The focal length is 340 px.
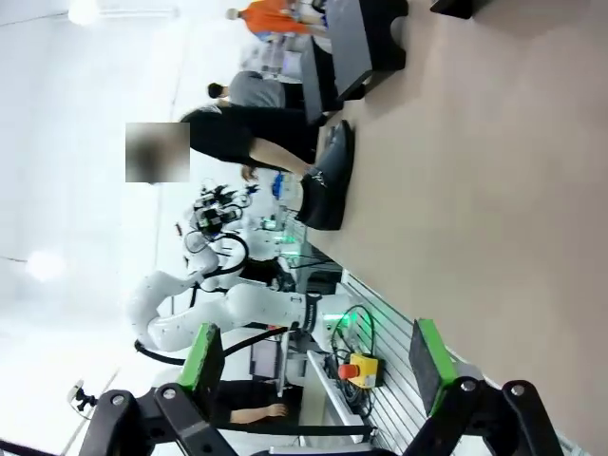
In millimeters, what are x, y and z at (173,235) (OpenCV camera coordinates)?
(-1944, 2, 4843)

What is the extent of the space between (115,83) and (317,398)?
479.6cm

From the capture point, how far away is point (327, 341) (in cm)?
105.6

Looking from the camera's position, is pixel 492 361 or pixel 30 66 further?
pixel 30 66

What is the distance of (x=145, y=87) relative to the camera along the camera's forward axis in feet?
13.731

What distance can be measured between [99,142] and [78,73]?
113.7cm

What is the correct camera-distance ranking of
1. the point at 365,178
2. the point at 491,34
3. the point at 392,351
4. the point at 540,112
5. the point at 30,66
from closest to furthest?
the point at 540,112 → the point at 491,34 → the point at 365,178 → the point at 392,351 → the point at 30,66

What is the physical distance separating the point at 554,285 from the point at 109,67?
5326mm

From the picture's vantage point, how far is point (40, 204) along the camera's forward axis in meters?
3.857

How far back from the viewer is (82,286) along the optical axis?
13.897 ft

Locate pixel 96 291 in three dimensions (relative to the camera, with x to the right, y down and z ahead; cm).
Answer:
(-302.3, 81.4, 432.0)

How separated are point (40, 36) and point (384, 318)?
583.2cm

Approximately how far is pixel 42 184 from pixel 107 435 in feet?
17.408

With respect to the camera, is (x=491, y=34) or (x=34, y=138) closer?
(x=491, y=34)

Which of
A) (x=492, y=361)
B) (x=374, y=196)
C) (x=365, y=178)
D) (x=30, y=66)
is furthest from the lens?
(x=30, y=66)

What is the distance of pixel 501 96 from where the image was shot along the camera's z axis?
289 mm

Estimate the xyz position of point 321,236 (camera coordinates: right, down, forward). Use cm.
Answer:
(4.9, 0.3, 101.3)

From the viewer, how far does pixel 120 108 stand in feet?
13.471

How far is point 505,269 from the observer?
0.897 feet

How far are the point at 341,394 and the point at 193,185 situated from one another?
14.461ft

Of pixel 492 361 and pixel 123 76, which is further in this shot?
pixel 123 76

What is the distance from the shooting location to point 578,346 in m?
0.178

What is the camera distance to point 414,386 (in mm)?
635
